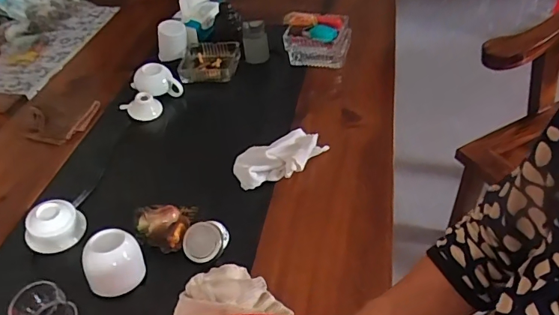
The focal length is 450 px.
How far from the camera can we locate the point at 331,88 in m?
0.97

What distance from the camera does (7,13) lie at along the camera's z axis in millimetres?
1527

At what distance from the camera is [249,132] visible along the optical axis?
104.2cm

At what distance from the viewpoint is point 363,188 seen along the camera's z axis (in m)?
0.71

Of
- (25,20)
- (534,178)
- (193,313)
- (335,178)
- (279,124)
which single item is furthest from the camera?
(25,20)

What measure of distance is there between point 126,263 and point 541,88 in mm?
1214

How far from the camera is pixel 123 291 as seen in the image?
23.96 inches

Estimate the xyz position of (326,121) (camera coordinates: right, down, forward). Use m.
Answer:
(0.085, -0.066, 0.821)

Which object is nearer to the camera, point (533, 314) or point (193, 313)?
point (533, 314)

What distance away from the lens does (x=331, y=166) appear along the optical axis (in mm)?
750

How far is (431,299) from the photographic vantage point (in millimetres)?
383

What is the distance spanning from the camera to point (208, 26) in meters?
1.08

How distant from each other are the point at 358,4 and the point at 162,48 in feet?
1.94

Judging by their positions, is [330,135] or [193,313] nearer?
[193,313]

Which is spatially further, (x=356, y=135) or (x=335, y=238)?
(x=356, y=135)

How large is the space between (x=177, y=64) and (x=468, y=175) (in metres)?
0.82

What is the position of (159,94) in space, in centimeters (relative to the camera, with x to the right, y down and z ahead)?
(-24.7, -13.1, 93.3)

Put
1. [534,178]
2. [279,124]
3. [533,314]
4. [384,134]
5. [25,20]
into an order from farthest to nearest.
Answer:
[25,20] → [279,124] → [384,134] → [534,178] → [533,314]

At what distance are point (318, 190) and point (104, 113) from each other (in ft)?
1.54

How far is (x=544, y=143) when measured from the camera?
12.24 inches

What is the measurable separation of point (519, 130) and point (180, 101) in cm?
92.9

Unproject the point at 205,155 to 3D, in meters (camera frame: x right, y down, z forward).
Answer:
(-0.162, -0.004, 0.993)

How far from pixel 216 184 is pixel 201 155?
7.2cm
